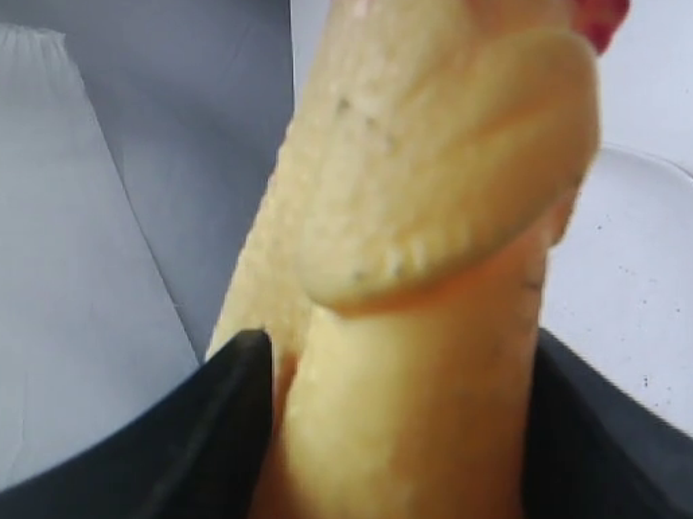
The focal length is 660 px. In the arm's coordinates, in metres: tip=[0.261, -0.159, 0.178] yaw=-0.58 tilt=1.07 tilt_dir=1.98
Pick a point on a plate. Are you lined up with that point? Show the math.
Plate: pixel (645, 284)
Spot straight below the gripper: right of the picture
Error right in the picture ≈ -0.087 m
Error up in the picture ≈ 0.032 m
Picture right, in the arm's axes = (cos(yaw), sin(yaw)) = (cos(-0.58), sin(-0.58)) = (0.836, -0.548)
Picture up, in the arm's axes = (-sin(yaw), cos(yaw)) = (0.548, 0.836)
Move = error right * picture right + error up * picture up = -0.087 * (0.836, -0.548) + 0.032 * (0.548, 0.836) = (-0.055, 0.074) m
Goal = tip + move = (0.261, -0.159) + (-0.055, 0.074) = (0.206, -0.085) m
Distance to move = sqrt((-0.055)^2 + 0.074^2) = 0.092 m
Lined up (within 0.02 m)? 0.092 >= 0.02, so no
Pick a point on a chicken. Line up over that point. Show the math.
Chicken: pixel (429, 203)
Spot straight below the gripper: right of the picture
Error right in the picture ≈ 0.033 m (as if seen from straight overhead; perspective puts the point's pixel left of the landing spot)
Error up in the picture ≈ 0.030 m
Picture right, in the arm's axes = (cos(yaw), sin(yaw)) = (cos(-0.58), sin(-0.58)) = (0.836, -0.548)
Picture up, in the arm's axes = (-sin(yaw), cos(yaw)) = (0.548, 0.836)
Move = error right * picture right + error up * picture up = 0.033 * (0.836, -0.548) + 0.030 * (0.548, 0.836) = (0.044, 0.007) m
Goal = tip + move = (0.261, -0.159) + (0.044, 0.007) = (0.305, -0.152) m
Distance to move = sqrt(0.044^2 + 0.007^2) = 0.045 m
Lined up already (within 0.02 m)? 0.045 >= 0.02, so no
